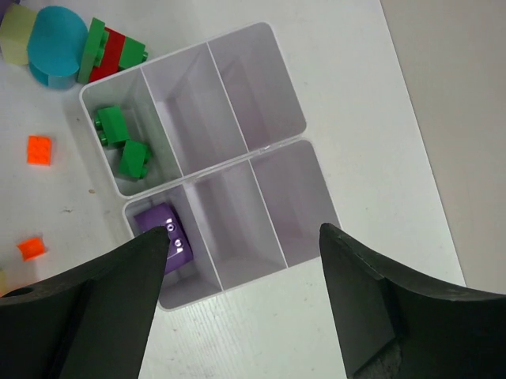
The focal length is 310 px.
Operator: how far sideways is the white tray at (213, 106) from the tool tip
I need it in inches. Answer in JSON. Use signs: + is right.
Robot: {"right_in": -1.1}
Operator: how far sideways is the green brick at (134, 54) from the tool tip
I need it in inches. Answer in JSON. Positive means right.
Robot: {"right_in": -4.3}
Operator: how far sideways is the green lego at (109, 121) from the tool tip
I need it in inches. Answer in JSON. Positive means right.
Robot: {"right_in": -4.9}
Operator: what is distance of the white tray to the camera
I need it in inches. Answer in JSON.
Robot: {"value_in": 10.6}
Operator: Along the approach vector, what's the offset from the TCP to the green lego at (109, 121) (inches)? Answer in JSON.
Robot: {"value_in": 5.7}
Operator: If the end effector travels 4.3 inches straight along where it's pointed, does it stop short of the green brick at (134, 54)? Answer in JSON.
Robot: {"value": true}
